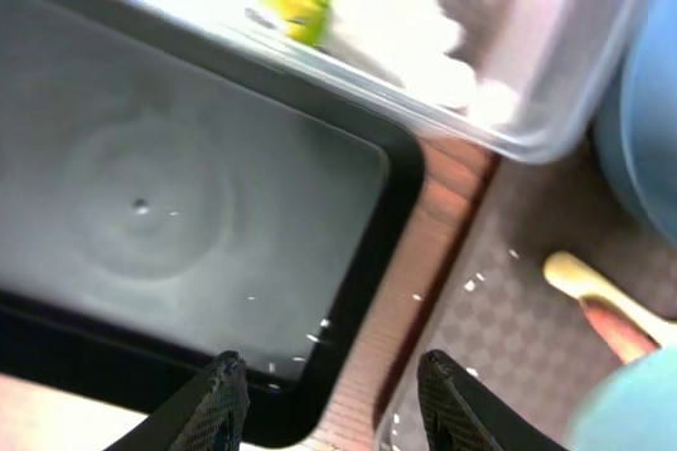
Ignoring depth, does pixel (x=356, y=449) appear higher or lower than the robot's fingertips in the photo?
Pixel (x=356, y=449) is lower in the photo.
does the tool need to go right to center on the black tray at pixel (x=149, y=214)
no
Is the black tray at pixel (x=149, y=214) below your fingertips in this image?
No.
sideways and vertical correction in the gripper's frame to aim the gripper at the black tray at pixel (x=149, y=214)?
Move 101 mm to the left and 23 mm down.
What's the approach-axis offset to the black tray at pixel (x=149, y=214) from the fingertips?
That'd be 141 mm.
